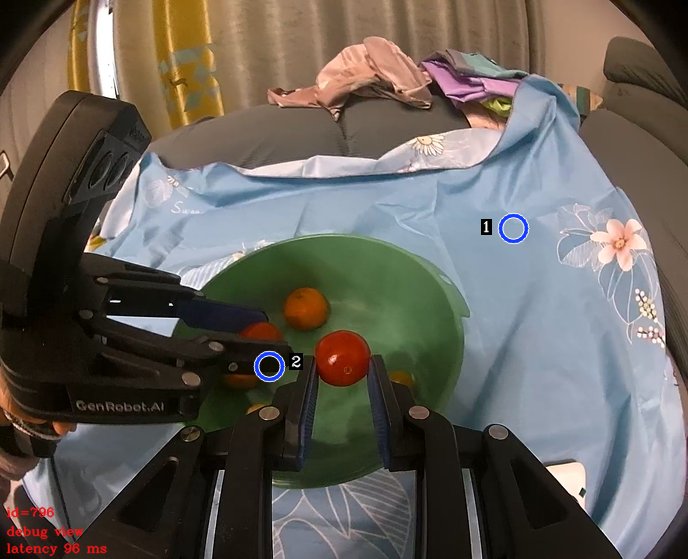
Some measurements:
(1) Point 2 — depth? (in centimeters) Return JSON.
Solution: {"value_cm": 13.3}
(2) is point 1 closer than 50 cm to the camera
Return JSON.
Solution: {"value": true}
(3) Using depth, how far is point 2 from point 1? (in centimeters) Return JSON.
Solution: {"value_cm": 43.8}
